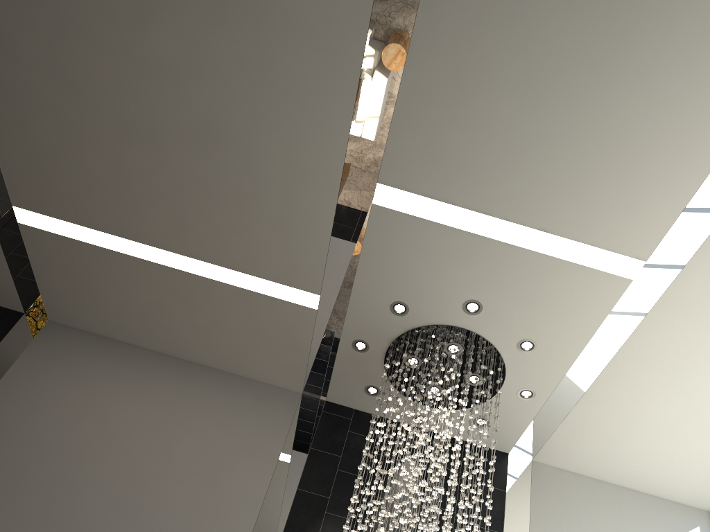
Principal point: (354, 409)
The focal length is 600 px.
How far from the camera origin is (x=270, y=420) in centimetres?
698

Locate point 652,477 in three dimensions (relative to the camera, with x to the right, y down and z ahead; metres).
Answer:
(3.53, 0.81, 7.10)

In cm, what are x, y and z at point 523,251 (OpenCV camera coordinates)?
(145, -136, 515)

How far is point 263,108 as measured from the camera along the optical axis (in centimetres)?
468

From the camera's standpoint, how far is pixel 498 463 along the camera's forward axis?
7.21 metres

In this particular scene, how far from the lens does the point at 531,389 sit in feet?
21.0

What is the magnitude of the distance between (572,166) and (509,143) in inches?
20.2

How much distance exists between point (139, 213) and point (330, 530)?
3.68 meters

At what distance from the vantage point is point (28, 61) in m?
4.80

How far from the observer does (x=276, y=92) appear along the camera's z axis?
4.56 meters

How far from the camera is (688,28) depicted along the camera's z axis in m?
3.71

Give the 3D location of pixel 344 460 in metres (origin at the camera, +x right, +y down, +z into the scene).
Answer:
(-0.11, 0.58, 6.84)

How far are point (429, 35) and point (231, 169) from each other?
1.98m

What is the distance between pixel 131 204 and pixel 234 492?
303cm

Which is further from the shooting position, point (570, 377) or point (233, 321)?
point (233, 321)

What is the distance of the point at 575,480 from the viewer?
7269mm

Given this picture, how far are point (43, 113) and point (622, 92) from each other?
182 inches

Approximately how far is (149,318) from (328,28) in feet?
12.6

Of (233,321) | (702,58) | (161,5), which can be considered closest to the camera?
(702,58)

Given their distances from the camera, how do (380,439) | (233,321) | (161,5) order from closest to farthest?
(161,5)
(380,439)
(233,321)

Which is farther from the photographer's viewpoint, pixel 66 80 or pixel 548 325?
pixel 548 325

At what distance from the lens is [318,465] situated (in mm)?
6735

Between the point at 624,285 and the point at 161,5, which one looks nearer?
the point at 161,5
